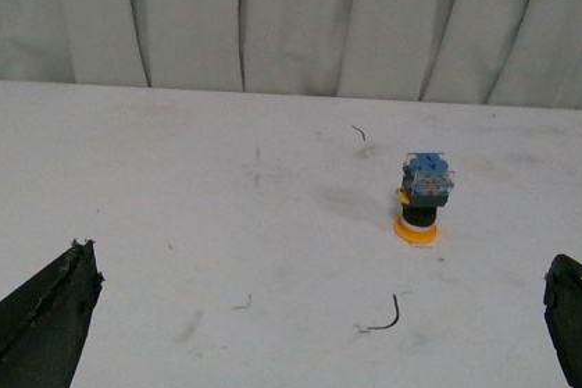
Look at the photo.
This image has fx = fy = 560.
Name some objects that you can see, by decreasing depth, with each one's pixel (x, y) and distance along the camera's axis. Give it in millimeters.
- black plastic part: [424, 217]; 466 mm
- black plastic part: [417, 200]; 455 mm
- blue and orange toy: [427, 178]; 443 mm

